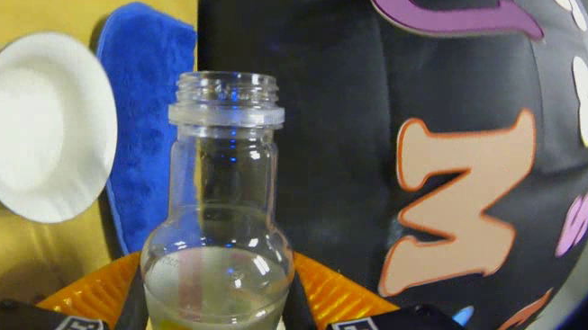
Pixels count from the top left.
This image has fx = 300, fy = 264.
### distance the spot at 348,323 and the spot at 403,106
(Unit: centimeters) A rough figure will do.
Looks like 44 centimeters.

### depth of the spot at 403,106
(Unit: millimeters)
It's roughly 452 millimeters from the lens.

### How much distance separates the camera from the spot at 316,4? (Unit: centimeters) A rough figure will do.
It's 45 centimeters away.

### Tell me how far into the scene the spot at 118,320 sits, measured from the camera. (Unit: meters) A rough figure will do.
About 0.07 meters from the camera.

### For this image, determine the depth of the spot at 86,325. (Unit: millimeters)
I'd say 58 millimeters.

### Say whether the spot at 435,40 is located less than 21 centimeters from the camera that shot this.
No.

